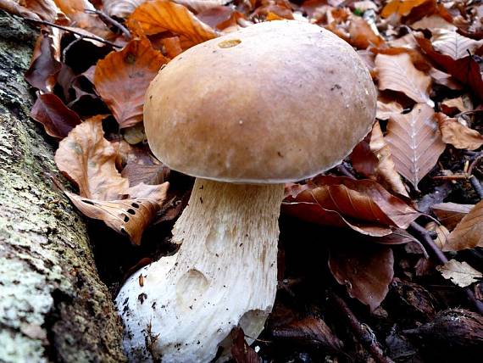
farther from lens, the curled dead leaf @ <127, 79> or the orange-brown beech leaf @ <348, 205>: curled dead leaf
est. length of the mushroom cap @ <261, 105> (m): 0.100
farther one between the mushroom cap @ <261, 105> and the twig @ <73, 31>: twig
